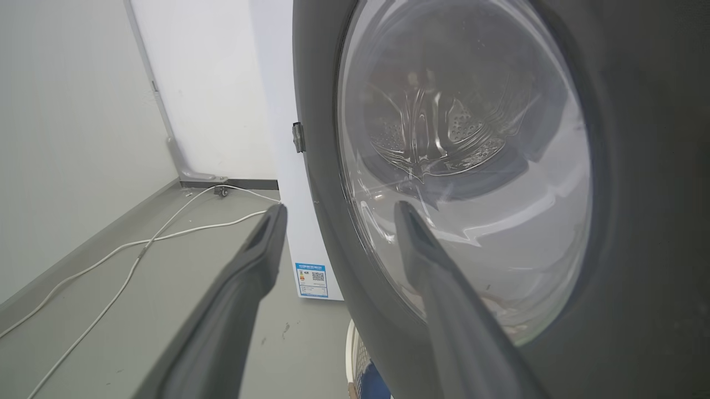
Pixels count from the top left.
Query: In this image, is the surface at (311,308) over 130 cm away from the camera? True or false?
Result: False.
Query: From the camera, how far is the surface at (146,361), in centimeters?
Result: 56.9 cm.
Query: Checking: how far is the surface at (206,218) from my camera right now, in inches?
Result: 41.6 in.
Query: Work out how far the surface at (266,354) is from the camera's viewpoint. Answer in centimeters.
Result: 58.2 cm.
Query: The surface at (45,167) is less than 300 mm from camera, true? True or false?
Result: False.
